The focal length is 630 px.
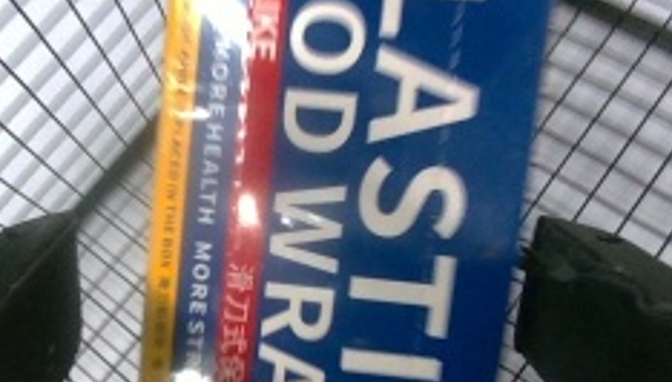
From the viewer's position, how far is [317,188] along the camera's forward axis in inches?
3.42

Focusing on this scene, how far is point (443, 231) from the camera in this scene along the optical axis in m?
0.088

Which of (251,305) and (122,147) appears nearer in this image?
(251,305)

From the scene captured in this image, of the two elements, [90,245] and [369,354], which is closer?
[369,354]

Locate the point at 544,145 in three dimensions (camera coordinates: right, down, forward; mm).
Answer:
(69, -15, 227)

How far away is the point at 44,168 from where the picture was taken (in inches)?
7.69

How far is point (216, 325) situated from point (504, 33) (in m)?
0.055

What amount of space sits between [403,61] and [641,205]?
16.0 centimetres

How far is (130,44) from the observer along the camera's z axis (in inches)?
7.88

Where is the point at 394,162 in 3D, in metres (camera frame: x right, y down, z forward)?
(0.008, -0.004, 0.087)

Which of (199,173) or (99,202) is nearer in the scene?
(199,173)

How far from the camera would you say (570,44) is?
0.239 meters

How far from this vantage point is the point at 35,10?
0.159 m

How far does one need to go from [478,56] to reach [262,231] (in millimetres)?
37

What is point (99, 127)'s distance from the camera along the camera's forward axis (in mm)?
208

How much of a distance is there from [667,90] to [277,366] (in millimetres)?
196

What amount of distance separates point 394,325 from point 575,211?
0.148 m

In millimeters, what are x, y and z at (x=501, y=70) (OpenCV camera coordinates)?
(21, -16, 87)

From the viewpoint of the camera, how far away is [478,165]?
0.088 m

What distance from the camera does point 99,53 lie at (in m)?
0.189
